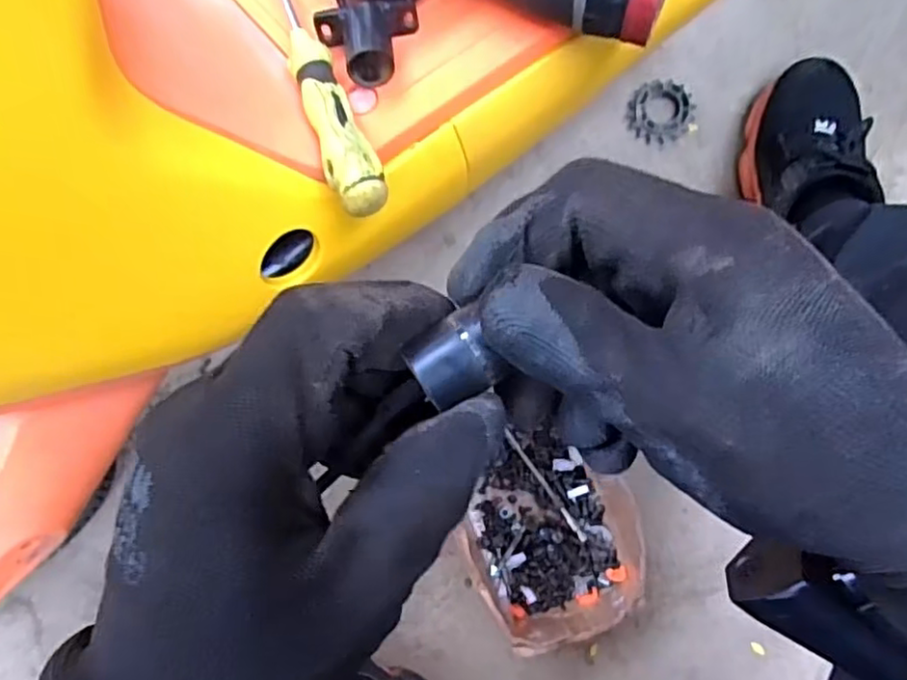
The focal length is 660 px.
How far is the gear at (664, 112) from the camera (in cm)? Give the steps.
Endpoints: (625, 112), (695, 112)
Real size ≈ 7.2 cm
Size in pixels = 695 - 625 = 70 px
Distance = focal length · real size / size in pixels = 660 · 7.2 / 70 = 67.9 cm
